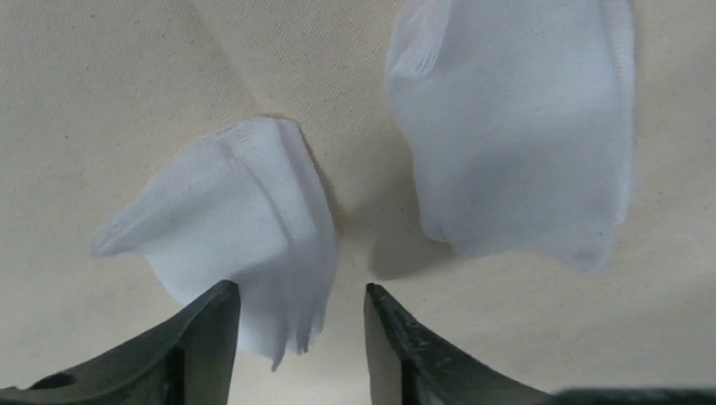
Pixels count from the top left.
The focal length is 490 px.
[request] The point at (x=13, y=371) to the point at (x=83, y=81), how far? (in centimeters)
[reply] About 13.7 cm.
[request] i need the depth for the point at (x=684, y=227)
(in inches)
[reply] I'd estimate 5.7 in.
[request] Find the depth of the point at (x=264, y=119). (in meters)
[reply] Roughly 0.131 m.
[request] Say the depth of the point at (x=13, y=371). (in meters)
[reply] The depth is 0.187 m.
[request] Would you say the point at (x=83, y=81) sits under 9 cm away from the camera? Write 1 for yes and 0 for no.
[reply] 0
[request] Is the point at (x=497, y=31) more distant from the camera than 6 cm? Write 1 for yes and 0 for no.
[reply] 1
